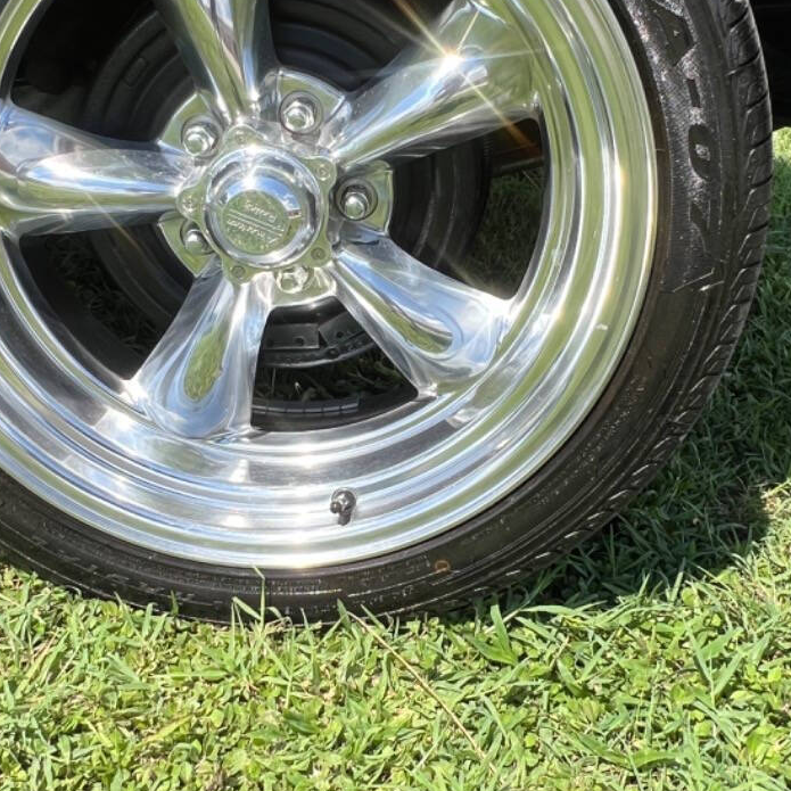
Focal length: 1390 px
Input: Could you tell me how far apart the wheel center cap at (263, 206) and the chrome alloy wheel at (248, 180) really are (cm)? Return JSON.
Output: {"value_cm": 1.9}
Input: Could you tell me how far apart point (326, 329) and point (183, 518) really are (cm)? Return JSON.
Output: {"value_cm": 20.4}
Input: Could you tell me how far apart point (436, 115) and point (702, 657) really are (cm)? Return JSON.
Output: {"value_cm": 38.6}
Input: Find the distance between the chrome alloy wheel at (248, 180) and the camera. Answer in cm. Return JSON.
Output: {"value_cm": 89.0}
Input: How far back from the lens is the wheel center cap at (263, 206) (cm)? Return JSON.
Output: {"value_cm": 89.0}
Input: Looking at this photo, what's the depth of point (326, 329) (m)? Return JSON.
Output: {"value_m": 1.037}
